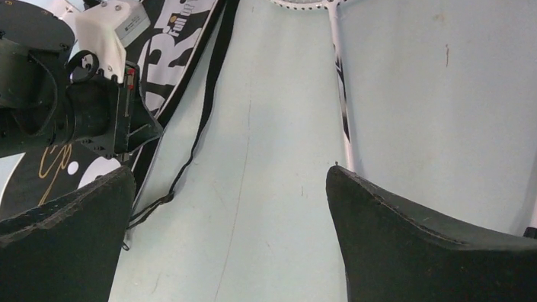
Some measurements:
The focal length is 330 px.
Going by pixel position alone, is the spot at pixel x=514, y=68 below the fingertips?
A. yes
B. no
B
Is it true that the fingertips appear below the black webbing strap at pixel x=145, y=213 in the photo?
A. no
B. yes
A
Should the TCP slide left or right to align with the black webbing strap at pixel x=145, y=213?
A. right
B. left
B
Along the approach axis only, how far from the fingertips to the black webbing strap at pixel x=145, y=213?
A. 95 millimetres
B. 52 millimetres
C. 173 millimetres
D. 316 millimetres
A
